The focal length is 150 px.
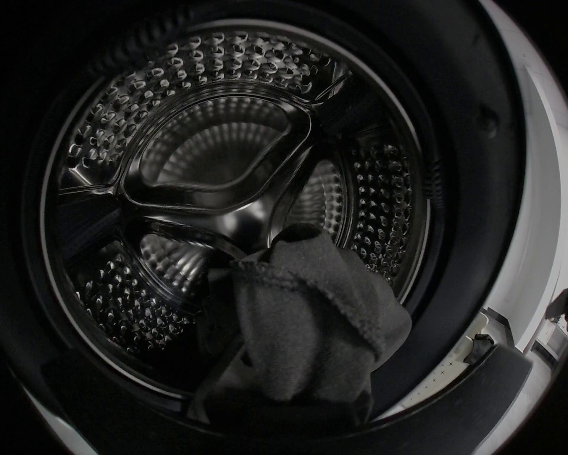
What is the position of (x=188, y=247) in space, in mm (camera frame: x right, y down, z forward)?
(-186, 41, 269)

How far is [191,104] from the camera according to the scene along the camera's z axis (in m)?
0.208

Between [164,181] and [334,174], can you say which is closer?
[164,181]

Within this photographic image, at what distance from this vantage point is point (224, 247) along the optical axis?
0.265 metres

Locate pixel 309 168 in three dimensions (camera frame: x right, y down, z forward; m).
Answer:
(0.050, -0.116, 0.293)

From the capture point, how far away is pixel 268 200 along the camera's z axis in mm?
263

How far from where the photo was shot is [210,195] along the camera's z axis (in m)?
0.240

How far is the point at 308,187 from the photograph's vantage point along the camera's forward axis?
0.319m

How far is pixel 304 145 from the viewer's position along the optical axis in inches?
10.78

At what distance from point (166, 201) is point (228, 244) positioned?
0.137 metres

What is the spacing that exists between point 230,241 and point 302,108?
0.991ft

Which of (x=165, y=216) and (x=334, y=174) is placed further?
(x=334, y=174)

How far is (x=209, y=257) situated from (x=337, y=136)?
364mm

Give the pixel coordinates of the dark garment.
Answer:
(313, 313)

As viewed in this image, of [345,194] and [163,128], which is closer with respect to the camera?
[163,128]

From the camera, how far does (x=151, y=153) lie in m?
0.210

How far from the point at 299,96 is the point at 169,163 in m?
0.284

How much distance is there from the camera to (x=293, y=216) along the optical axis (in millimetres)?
307
